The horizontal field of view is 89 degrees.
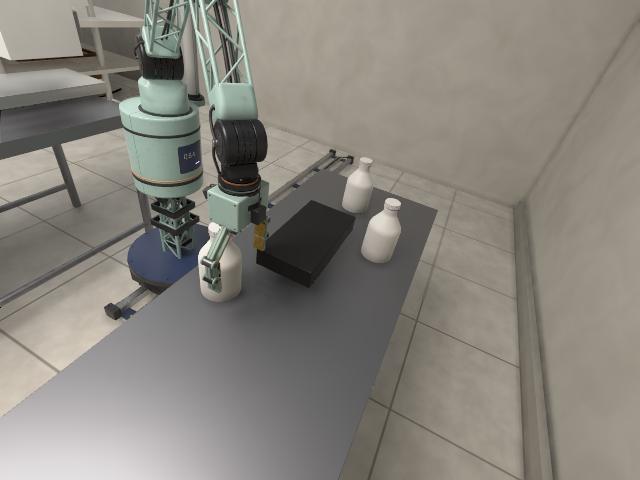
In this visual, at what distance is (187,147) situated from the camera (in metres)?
1.319

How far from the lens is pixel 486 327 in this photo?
2010 millimetres

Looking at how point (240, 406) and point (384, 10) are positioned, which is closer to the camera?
point (240, 406)

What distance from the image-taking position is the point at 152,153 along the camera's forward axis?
1.269m

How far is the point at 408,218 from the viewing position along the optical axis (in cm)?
140.2

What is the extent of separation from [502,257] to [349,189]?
6.373 feet

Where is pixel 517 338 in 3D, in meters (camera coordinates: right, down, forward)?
(1.203, 0.600, 1.979)

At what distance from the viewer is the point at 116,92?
425.4cm

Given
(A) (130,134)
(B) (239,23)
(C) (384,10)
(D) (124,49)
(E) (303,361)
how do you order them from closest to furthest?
1. (B) (239,23)
2. (E) (303,361)
3. (A) (130,134)
4. (C) (384,10)
5. (D) (124,49)

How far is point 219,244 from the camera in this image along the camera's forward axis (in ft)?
2.300

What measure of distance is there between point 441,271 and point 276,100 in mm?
2862

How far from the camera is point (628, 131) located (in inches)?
72.60

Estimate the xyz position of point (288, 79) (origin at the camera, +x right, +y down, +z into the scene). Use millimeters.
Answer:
(-364, -1853, 3753)

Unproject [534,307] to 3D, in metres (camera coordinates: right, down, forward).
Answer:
(1.350, 0.425, 2.046)

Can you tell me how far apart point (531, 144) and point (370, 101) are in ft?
5.298

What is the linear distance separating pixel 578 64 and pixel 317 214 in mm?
2908

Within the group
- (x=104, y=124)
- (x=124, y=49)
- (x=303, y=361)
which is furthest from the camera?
(x=124, y=49)

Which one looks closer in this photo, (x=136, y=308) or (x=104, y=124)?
(x=104, y=124)

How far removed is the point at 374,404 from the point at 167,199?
52.70 inches

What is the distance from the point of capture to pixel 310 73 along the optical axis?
3.608 meters

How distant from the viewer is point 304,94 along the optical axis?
3759mm

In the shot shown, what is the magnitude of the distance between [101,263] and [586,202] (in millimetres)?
2943
